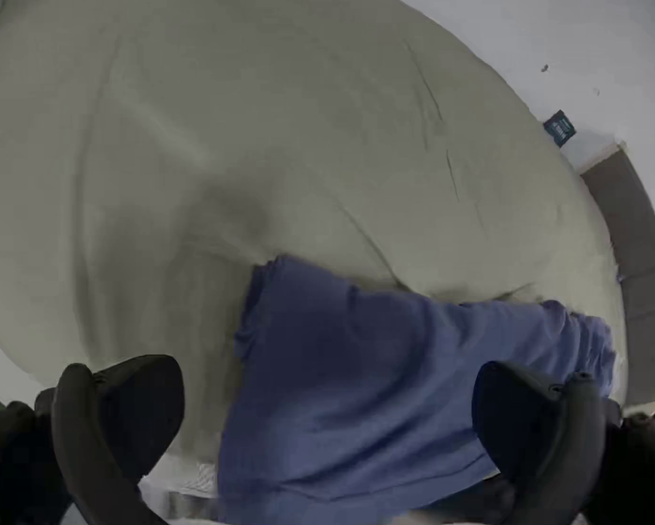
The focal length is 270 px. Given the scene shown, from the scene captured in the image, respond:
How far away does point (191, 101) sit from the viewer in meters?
0.154

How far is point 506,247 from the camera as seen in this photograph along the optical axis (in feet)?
0.899

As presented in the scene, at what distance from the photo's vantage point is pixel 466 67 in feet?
1.610

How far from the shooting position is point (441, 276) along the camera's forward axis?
0.677ft

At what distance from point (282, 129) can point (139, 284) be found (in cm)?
14.2

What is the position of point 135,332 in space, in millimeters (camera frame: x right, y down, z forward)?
(-95, 37, 110)

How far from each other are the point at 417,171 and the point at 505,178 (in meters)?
0.218

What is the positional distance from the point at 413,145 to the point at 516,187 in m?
0.241

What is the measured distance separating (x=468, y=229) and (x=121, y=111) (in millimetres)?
314

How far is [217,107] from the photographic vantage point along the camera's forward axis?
162mm

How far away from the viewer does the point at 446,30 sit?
2.103 ft

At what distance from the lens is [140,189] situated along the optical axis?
12.7 centimetres

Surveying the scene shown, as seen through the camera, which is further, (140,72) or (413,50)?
(413,50)

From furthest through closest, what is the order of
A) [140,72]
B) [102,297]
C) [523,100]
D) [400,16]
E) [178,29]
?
[523,100] → [400,16] → [178,29] → [140,72] → [102,297]

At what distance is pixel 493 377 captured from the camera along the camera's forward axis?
75 mm

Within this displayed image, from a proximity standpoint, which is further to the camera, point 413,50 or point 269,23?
point 413,50

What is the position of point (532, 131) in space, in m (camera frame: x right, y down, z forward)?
(0.624, -0.380, 0.589)

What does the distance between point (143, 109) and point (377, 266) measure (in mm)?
198

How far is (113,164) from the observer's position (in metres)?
0.121

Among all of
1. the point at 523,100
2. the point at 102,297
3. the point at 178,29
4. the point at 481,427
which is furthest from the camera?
the point at 523,100

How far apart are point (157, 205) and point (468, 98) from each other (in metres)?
0.520

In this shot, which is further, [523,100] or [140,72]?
[523,100]

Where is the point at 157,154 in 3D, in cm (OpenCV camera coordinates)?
(-10.6, -6.4, 13.5)
